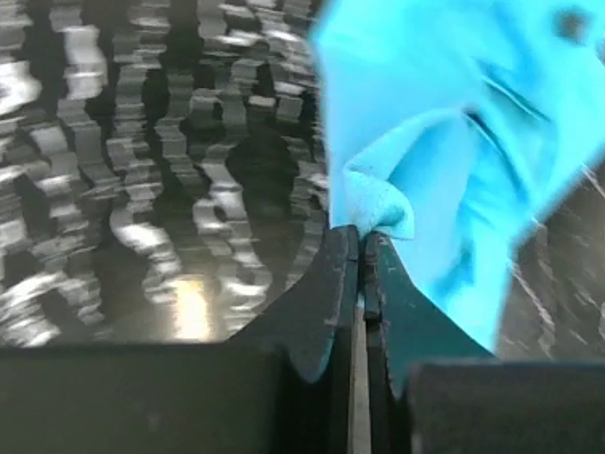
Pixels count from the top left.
- What's the depth of pixel [13, 90] in this frame (centimeters)? Tell me briefly.
- Its depth is about 44.4 centimetres.
- distance from camera to pixel [106, 89] (centimeters)? Tell me briefly.
- Estimated at 44.1 centimetres.
- Find the distance between pixel [20, 106] and the camera. (in centimeters) Tell me briefly.
- The depth is 44.3 centimetres.
- In this image, is pixel [600, 283] over 23 centimetres away from the camera?
- Yep
- Could you tell me how far apart pixel [183, 291] and pixel [5, 255] really are (centimeters)? Tell me briefly.
- Approximately 12.0 centimetres.
- What depth does the camera see pixel [183, 291] at (centimeters)? Tell me briefly.
- Approximately 43.2 centimetres.
- Pixel [45, 278]: more than 30 centimetres from the lens or not?
- Yep
- How far is pixel [5, 255] from me, looking through this camera (centimeters)? Tell me briefly.
- About 43.9 centimetres from the camera.
